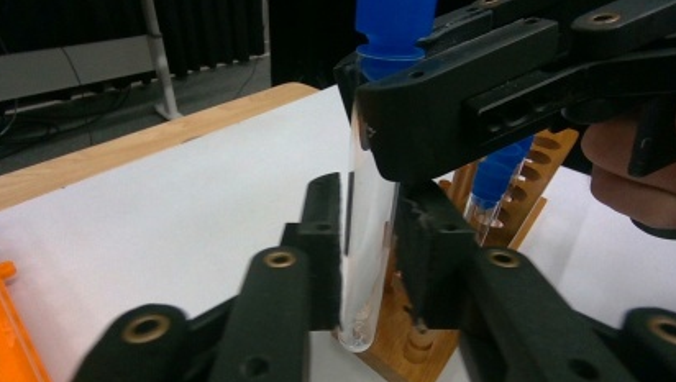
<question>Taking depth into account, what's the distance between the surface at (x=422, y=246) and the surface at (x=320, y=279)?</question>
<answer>23 mm.</answer>
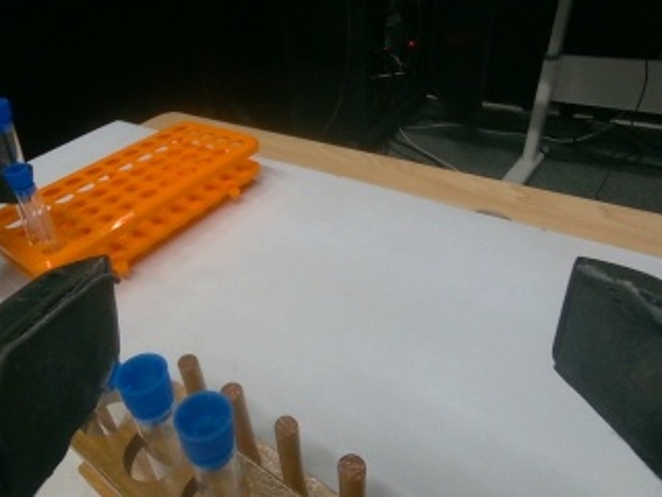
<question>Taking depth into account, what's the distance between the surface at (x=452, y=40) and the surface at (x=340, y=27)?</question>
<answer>562 mm.</answer>
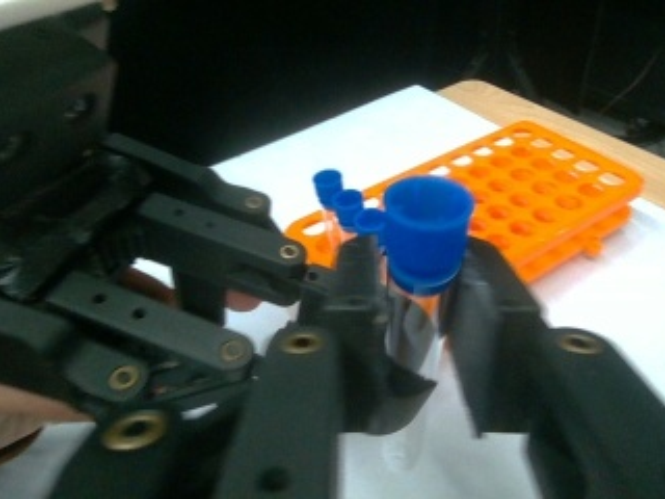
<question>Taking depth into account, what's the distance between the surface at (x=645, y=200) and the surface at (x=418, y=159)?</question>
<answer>205 mm.</answer>
